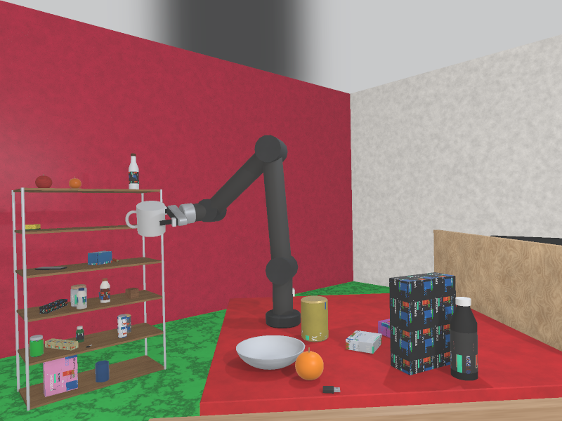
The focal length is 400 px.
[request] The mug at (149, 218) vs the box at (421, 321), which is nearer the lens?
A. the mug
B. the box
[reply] B
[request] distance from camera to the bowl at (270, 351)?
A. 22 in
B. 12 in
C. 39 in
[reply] C
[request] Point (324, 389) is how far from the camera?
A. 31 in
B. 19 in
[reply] A
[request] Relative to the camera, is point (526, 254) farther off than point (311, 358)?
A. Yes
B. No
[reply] A
